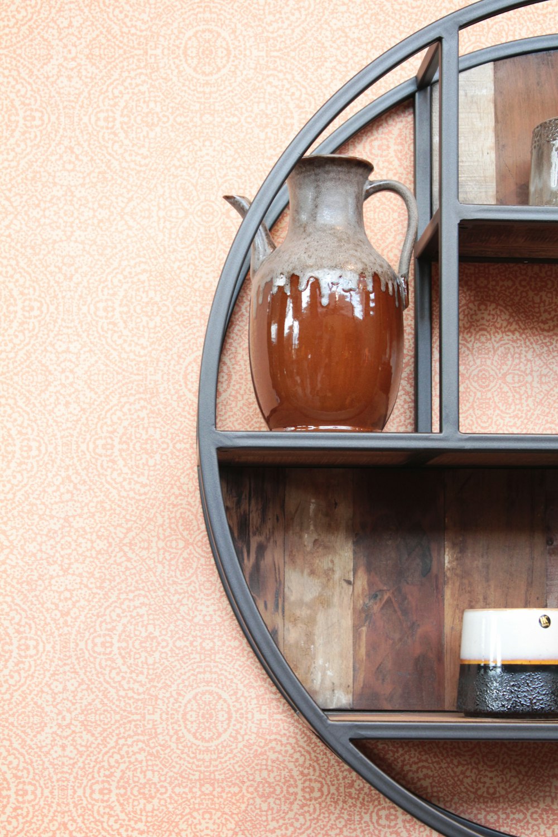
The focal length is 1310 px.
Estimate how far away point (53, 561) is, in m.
1.12
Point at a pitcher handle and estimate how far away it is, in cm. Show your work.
Location: (410, 224)
Endpoints: (389, 180), (405, 307)
Size in the image = √((405 − 389)² + (307 − 180)²) = 128 px
Actual size ≈ 10.3 cm
Depth = focal length × actual size / size in the image = 1310 × 10.3 / 128 = 105.4 cm
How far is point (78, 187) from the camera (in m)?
1.16
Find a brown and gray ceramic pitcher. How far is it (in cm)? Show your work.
Location: (326, 303)
Endpoints: (323, 428), (333, 155)
Size in the image = √((333 − 323)² + (428 − 155)²) = 273 px
Actual size ≈ 21.0 cm
Depth = focal length × actual size / size in the image = 1310 × 21.0 / 273 = 100.8 cm
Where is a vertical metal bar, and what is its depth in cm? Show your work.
Location: (449, 232)
Endpoints: (449, 32), (449, 433)
Size in the image = 433 − 32 = 401 px
Actual size ≈ 31.1 cm
Depth = focal length × actual size / size in the image = 1310 × 31.1 / 401 = 101.6 cm
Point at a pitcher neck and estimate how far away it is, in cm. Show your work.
Location: (327, 192)
Endpoints: (289, 212), (371, 169)
Size in the image = √((371 − 289)² + (212 − 169)²) = 93 px
Actual size ≈ 7.3 cm
Depth = focal length × actual size / size in the image = 1310 × 7.3 / 93 = 102.8 cm
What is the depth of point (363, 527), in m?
1.12
